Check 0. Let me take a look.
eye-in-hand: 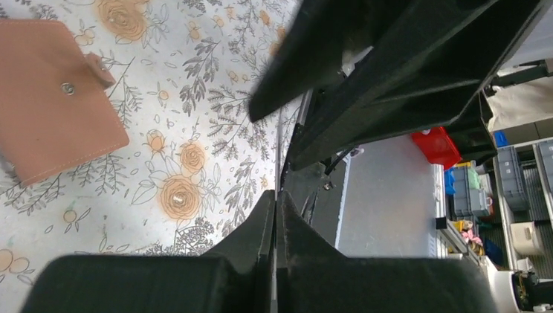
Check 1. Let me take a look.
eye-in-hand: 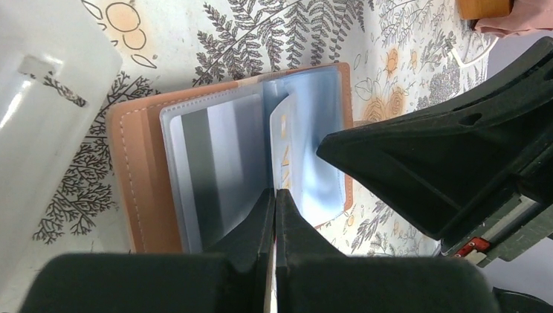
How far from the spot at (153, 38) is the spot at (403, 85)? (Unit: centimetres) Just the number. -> 22.8
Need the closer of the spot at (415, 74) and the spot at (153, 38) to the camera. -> spot at (153, 38)
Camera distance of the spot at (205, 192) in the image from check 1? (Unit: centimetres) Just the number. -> 12.3
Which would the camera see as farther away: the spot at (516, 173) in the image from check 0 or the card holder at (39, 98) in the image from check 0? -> spot at (516, 173) in the image from check 0
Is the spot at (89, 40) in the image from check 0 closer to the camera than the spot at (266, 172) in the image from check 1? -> no
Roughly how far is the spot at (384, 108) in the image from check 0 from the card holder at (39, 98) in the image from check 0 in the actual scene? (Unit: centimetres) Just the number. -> 22.0
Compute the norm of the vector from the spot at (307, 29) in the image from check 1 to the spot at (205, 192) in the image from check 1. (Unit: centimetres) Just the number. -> 11.1
